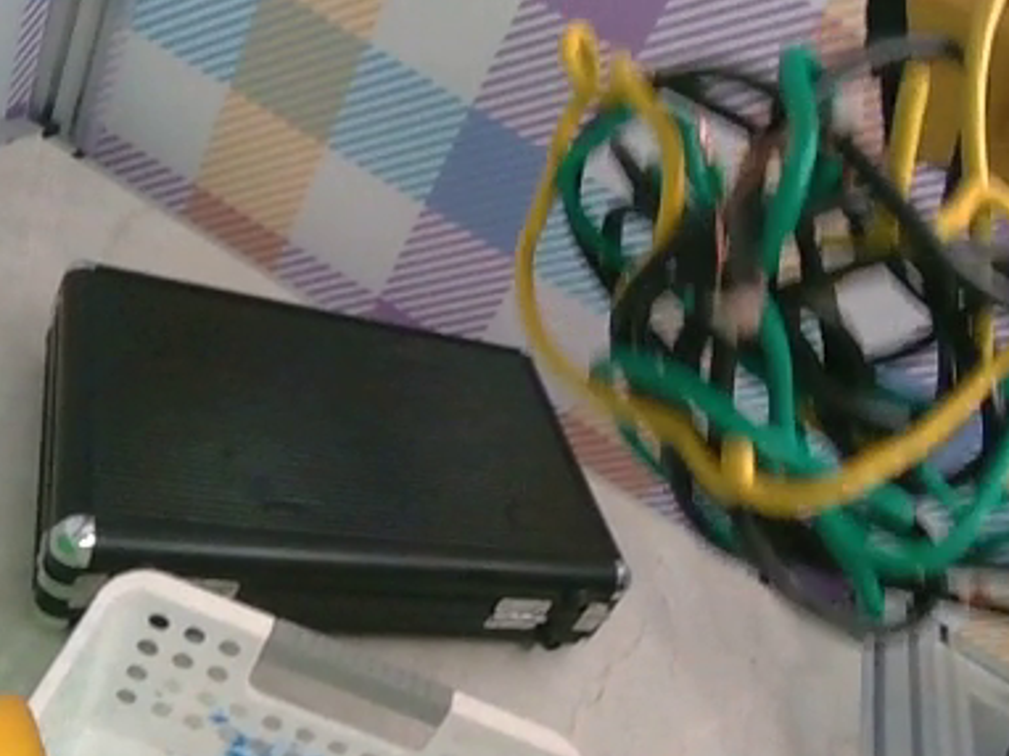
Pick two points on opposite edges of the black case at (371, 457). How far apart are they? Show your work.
Actual size ~ 29.2 cm
Endpoints: (44, 440), (579, 469)
Size in the image = sqrt((579 - 44)**2 + (469 - 440)**2) = 536 px
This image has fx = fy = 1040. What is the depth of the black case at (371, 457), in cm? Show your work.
Depth = focal length * actual size / size in the image = 1040 * 29.2 / 536 = 56.7 cm
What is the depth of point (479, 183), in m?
0.767
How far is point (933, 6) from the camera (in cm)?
16.6
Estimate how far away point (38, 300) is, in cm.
61.9
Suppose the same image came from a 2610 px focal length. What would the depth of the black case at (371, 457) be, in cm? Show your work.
Depth = focal length * actual size / size in the image = 2610 * 29.2 / 536 = 142.2 cm
